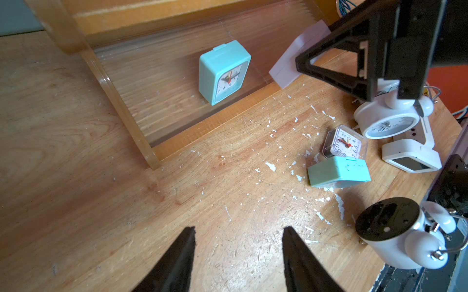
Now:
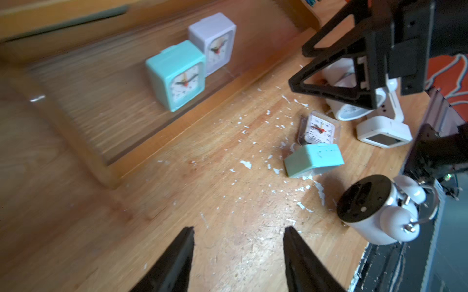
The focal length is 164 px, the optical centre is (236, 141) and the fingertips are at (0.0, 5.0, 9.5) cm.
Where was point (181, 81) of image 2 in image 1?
[225, 78]
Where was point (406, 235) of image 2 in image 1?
[433, 262]
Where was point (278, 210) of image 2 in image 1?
[297, 217]
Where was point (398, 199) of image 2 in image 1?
[425, 225]
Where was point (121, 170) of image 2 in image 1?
[162, 153]
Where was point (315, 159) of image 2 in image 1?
[343, 171]
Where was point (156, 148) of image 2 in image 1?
[194, 139]
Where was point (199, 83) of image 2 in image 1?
[237, 81]
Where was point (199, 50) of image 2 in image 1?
[246, 50]
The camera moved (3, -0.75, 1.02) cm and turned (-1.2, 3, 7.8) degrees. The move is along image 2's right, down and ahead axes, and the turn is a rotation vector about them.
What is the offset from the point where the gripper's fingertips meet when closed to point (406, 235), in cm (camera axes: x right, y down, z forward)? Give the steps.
Same point in image 1: (433, 262)
Lens distortion: small, but non-square pixels can throw off triangulation
Estimated depth: about 18.2 cm
Right of the camera: about 18.9 cm
Down from the camera: about 9.8 cm
From the fingertips = (right, down, depth) - fingertips = (18.9, 9.8, 18.2) - (0.0, 5.0, 9.5) = (18.9, 4.8, 8.7) cm
Would closing now pinch that exact spot? no
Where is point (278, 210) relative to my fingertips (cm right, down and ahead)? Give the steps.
Same point in image 1: (297, 217)
Lens distortion: small
Without the rotation = (297, 217) rotated by (1.2, -3, -7.8) degrees = (296, 203)
Parallax in x = 296 - 278 = 18 px
Pixels from centre = 296 - 236 = 60 px
Depth = (focal length * move right - pixels from centre * move ahead) / parallax = (164 * 3 - 60 * 1.02) / 18 = (492 - 61.2) / 18 = 430.8 / 18 = 23.9 cm
Right of the camera: about 6.1 cm
Down from the camera: about 9.5 cm
From the fingertips = (right, down, depth) - fingertips = (6.1, 9.5, 23.9) - (0.0, 5.0, 9.5) = (6.1, 4.5, 14.4) cm
Would closing now pinch that exact spot? no
